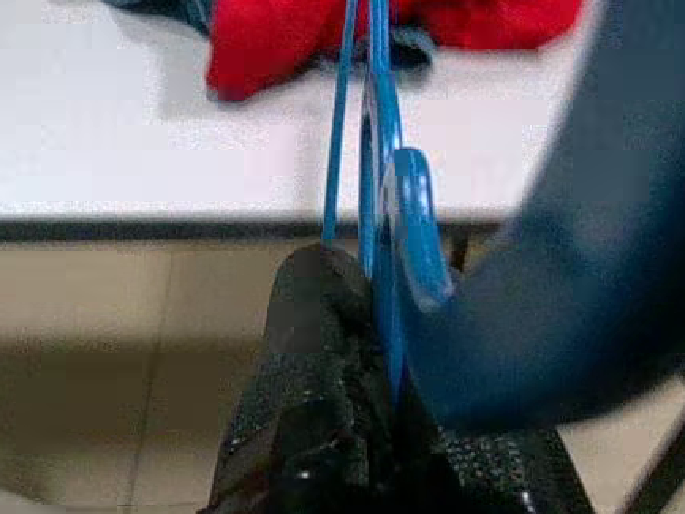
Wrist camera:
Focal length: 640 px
Query: Is the spot at pixel (70,124) less than 80 cm out from the lens?
Result: yes
Query: What depth would a depth sensor at the camera report for the spot at pixel (89,108) in centimeters?
Result: 36
Query: What depth does the camera see the spot at pixel (264,176) at in centimeters?
Result: 32
